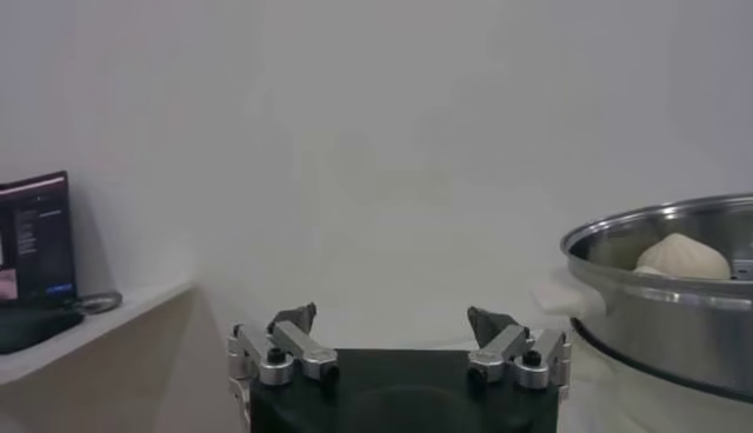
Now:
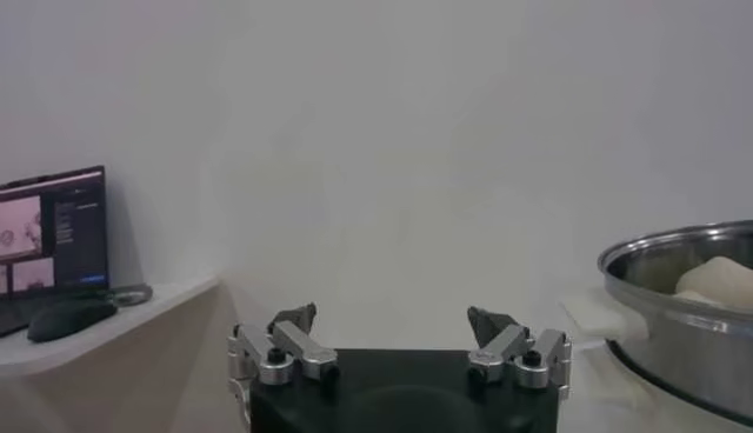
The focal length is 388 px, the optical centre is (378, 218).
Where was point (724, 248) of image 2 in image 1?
[678, 226]
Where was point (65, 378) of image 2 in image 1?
[34, 393]
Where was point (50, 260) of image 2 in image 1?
[12, 272]
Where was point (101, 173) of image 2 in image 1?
[64, 179]
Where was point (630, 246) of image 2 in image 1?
[591, 228]
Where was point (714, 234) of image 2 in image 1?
[669, 213]
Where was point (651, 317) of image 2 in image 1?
[609, 292]
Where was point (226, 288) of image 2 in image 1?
[201, 291]
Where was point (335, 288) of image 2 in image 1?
[312, 285]
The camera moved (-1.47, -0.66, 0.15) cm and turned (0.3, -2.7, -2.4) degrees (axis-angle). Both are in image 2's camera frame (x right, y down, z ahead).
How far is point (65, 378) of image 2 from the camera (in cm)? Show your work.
Same point in image 1: (34, 393)
Lens distortion: small
With the camera's turn undone = (34, 393) rotated by (-0.3, 2.7, 2.4) degrees = (58, 375)
Shift in x = 58 − 65 = -7 px, too small to triangulate
Estimated depth ≈ 86.3 cm
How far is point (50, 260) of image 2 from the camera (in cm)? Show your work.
Same point in image 1: (12, 272)
Lens distortion: small
With the camera's turn undone = (12, 272) rotated by (-0.3, 2.7, 2.4) degrees = (43, 257)
Shift in x = 43 − 50 = -7 px, too small to triangulate
Estimated depth ≈ 75.9 cm
